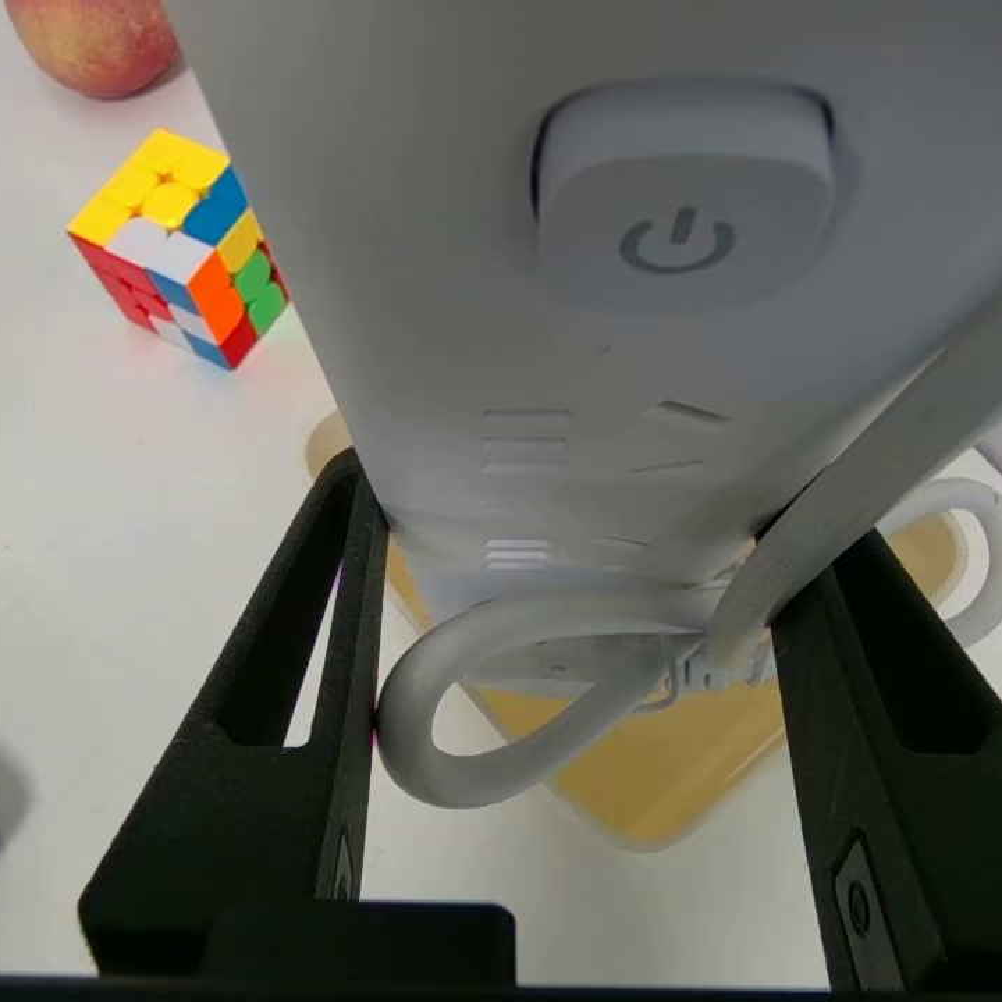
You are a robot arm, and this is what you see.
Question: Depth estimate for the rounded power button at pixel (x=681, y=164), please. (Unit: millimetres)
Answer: 54

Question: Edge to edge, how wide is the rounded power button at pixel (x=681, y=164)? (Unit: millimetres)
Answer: 18

